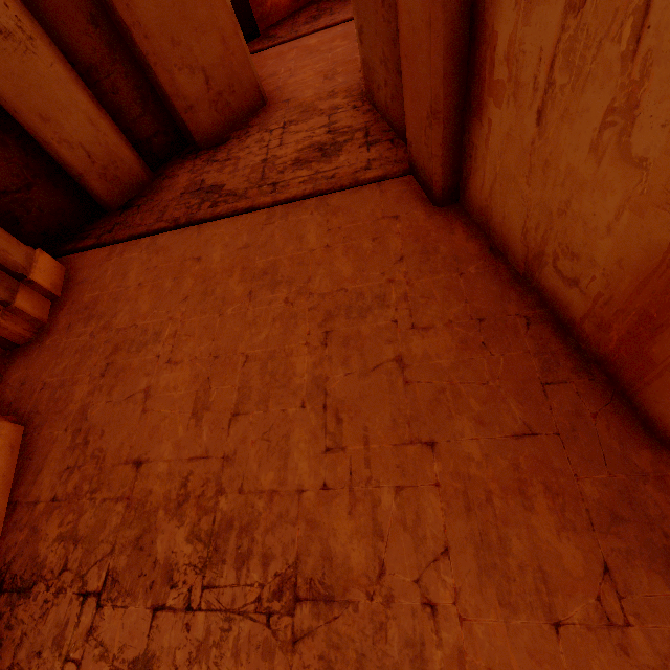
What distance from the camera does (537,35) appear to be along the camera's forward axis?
2189 millimetres

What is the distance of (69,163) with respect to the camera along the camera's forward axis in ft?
18.8

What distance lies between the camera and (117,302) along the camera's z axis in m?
4.95

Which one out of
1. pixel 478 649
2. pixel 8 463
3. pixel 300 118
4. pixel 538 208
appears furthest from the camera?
pixel 300 118

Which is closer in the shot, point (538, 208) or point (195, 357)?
point (538, 208)

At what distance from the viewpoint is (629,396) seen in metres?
2.58

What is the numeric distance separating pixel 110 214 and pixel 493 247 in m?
6.81

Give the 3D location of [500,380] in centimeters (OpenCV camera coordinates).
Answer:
(146, 40, 296)

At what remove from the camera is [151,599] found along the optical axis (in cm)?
275

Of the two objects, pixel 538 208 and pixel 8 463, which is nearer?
pixel 538 208

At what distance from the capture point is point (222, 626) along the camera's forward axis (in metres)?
2.53

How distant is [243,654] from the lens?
241cm

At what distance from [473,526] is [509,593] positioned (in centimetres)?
41

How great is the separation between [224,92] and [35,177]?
371cm

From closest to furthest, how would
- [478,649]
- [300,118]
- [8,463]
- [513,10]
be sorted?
1. [478,649]
2. [513,10]
3. [8,463]
4. [300,118]

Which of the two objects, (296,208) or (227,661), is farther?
(296,208)

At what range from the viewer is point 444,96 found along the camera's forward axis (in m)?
3.21

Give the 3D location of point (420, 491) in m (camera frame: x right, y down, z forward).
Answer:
(0.68, 1.24, 2.66)

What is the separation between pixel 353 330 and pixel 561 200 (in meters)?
2.10

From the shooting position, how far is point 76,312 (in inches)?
200

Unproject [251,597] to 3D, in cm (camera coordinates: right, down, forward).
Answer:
(-64, 202, 258)

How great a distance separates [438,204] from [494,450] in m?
3.02

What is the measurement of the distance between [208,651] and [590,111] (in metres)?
4.46
